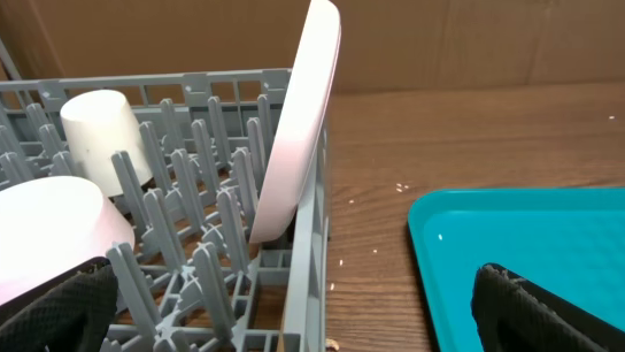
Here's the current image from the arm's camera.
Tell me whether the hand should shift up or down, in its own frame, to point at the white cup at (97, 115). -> down
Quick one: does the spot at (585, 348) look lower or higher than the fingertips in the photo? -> lower
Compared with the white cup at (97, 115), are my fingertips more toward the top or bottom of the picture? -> bottom
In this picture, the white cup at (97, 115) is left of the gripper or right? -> left
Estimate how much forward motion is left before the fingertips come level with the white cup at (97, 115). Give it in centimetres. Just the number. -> 24.3
